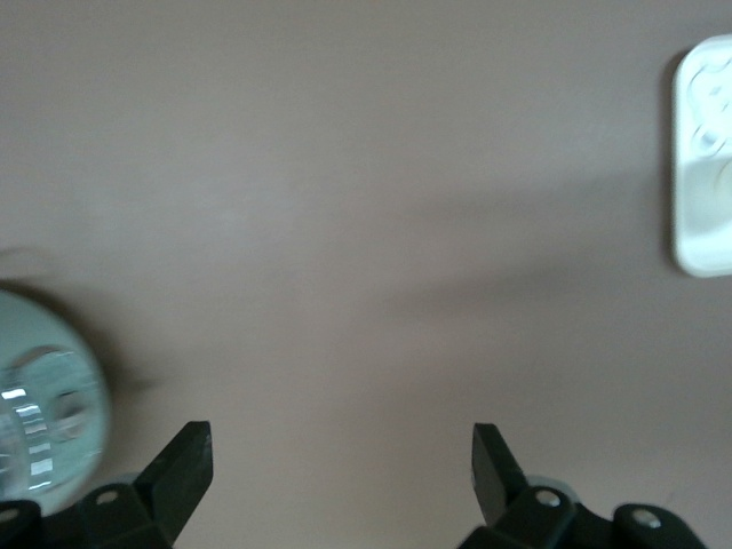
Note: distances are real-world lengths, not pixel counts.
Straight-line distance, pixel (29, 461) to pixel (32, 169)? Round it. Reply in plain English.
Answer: Straight line: 11 inches.
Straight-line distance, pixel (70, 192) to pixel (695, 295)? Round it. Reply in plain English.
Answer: Straight line: 25 inches.
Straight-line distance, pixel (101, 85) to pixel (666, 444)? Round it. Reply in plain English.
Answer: Straight line: 27 inches.
